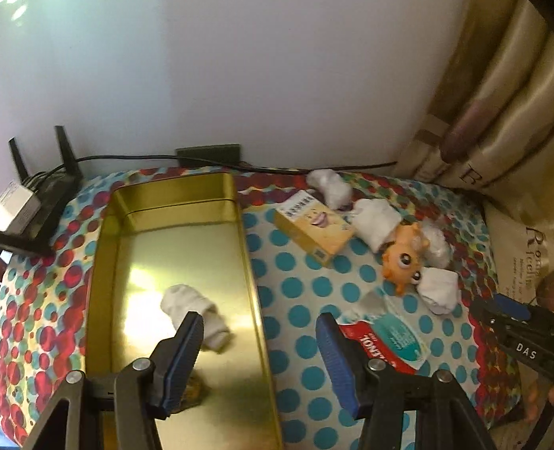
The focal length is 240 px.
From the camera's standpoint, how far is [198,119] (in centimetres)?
33.0

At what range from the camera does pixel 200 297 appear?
0.20m

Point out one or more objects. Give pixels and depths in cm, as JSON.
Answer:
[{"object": "white rolled sock", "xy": [185, 301], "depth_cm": 19.0}, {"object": "yellow box", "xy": [312, 227], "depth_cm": 28.0}, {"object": "red toothpaste box", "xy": [390, 342], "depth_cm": 20.5}, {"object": "brown knitted ball", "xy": [193, 394], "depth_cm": 16.4}, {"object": "dark adapter", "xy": [209, 152], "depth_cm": 36.3}, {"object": "orange toy", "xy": [402, 259], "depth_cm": 25.0}]

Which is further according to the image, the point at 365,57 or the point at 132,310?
the point at 365,57

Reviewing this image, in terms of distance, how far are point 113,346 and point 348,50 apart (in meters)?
0.46

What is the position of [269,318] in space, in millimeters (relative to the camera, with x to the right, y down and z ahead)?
(-7, 90, 224)

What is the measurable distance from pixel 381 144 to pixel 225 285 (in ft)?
1.22

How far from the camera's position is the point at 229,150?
37.1 centimetres

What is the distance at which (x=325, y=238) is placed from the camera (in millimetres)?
273

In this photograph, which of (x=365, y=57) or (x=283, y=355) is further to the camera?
(x=365, y=57)

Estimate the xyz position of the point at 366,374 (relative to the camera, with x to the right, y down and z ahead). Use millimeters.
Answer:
(32, 50, 68)

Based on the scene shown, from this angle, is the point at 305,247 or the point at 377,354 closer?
the point at 377,354

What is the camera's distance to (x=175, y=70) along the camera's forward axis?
10.44 inches

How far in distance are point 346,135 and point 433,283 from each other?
0.28m

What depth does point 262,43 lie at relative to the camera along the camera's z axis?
25.3 centimetres

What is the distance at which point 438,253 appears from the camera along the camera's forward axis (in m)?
0.28

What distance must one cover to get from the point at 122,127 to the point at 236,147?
185mm

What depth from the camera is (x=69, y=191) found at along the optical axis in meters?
0.28
